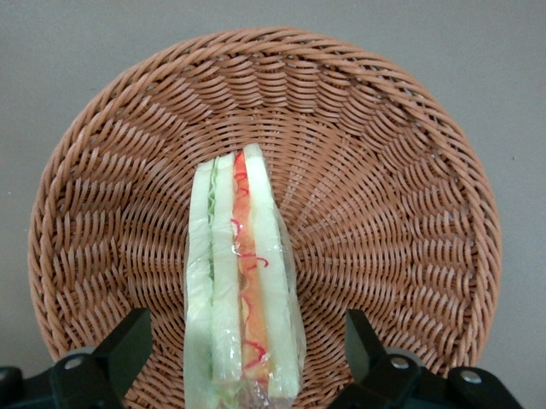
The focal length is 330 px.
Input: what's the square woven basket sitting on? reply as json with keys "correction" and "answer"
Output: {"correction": "the basket is round, not square", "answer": "a plain grey surface"}
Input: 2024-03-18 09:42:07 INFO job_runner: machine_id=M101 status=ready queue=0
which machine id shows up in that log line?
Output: the machine id in the log line is M101.
Input: Estimate the camera's range to the spot at (515, 291).
Output: Estimated at 0.265 m.
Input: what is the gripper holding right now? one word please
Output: nothing
Input: From the camera, how far is the spot at (455, 50)?
Output: I'd estimate 0.244 m.
Input: In this picture, how far from the camera is the sandwich near (244, 290)?
Output: 0.156 m.
Input: Please compare the spot at (220, 374) and the spot at (251, 256) and say which is nearer to the camera.
Output: That's the spot at (220, 374).
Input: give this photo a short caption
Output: wrapped sandwich in a round wicker basket
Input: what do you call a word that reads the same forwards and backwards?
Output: it's called a palindrome, like "level".
